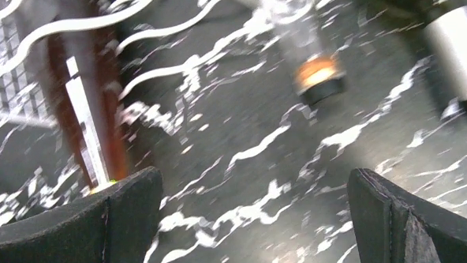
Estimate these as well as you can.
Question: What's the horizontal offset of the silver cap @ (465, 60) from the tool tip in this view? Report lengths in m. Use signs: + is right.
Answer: 0.123

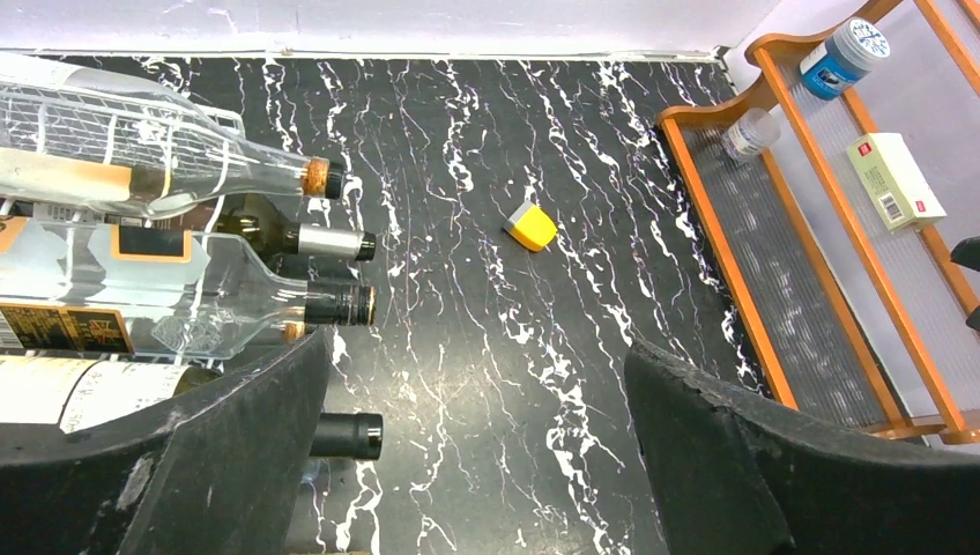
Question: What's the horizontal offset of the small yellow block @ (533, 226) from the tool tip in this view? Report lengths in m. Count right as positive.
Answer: 0.062

